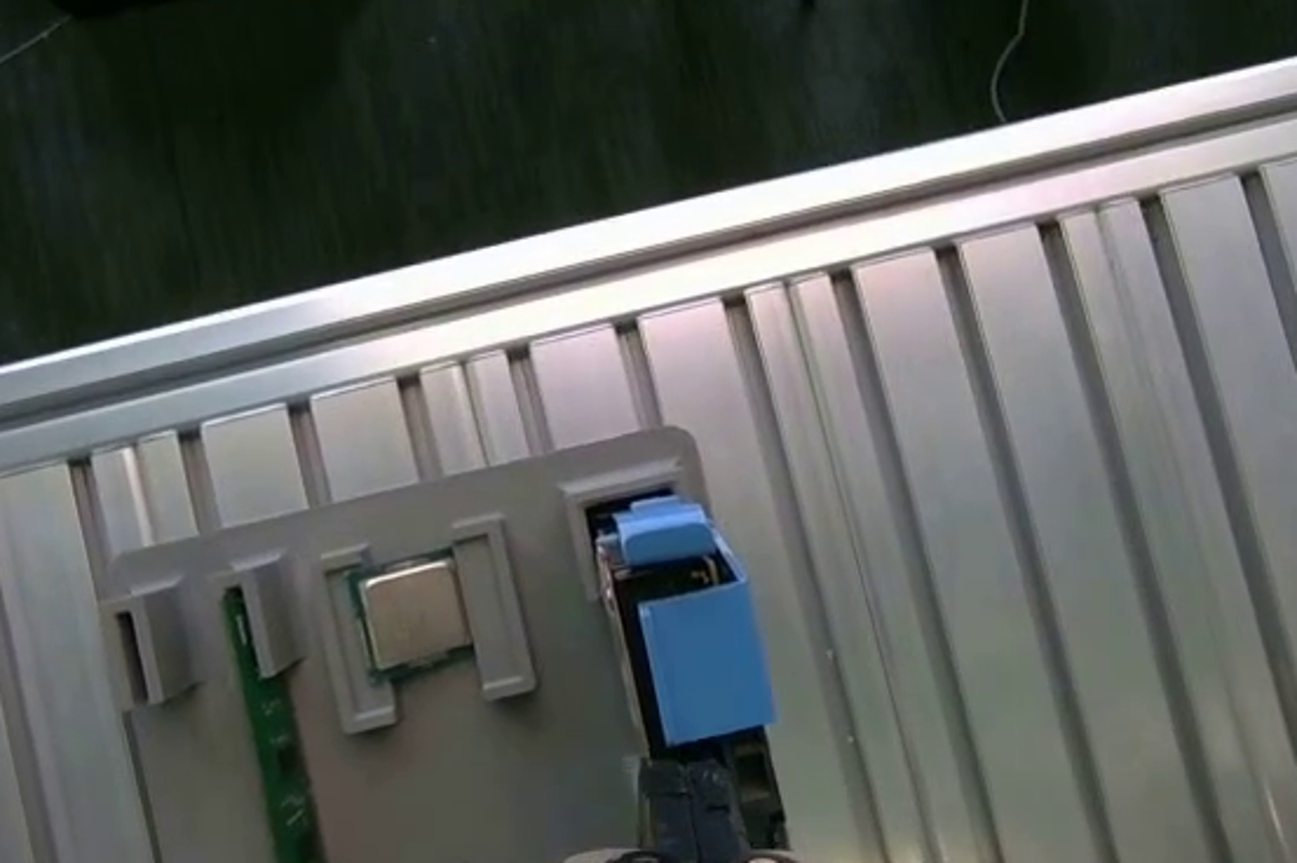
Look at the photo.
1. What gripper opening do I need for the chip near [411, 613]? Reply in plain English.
1.2 inches
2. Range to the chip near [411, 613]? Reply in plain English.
12.0 inches.
